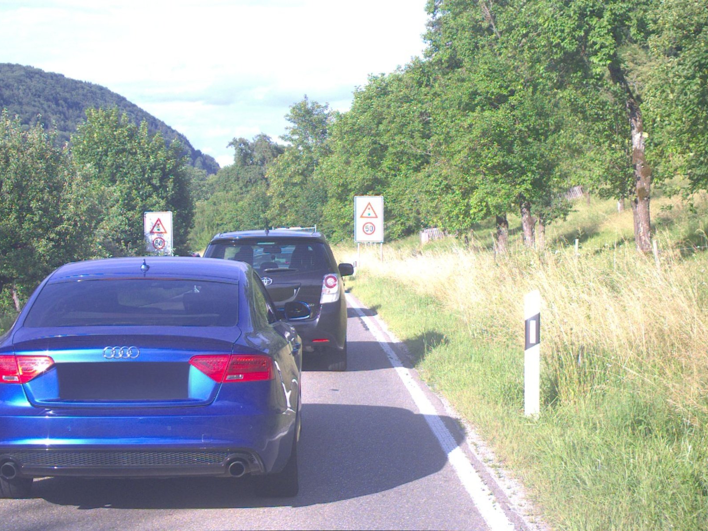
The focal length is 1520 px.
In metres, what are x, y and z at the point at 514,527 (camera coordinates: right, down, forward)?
(0.85, 1.38, 8.07)

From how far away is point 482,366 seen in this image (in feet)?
52.0

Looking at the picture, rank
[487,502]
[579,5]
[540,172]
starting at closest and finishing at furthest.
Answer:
[487,502] < [579,5] < [540,172]

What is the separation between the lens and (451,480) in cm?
954

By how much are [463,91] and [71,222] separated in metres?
13.1

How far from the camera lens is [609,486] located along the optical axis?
325 inches

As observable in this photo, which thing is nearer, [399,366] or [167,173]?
[399,366]

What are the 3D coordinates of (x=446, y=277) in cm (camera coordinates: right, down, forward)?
(202, 27, 3330)

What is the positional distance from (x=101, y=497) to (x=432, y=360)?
10786 mm

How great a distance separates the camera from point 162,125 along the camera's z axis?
75.3 m

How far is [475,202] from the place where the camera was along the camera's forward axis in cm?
4387

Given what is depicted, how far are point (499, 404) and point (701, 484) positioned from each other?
5569 millimetres

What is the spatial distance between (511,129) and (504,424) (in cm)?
2828

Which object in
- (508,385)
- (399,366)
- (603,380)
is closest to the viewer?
(603,380)

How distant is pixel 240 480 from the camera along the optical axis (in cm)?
787

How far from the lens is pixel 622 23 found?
2538 centimetres

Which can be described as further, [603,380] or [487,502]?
[603,380]

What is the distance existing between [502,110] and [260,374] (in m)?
31.9

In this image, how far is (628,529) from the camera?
7439 millimetres

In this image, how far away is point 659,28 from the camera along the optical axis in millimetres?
25514

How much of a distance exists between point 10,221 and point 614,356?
31979mm

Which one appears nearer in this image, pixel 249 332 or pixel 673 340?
pixel 249 332

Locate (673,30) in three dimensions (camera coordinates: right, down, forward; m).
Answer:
(4.77, -3.49, 22.76)
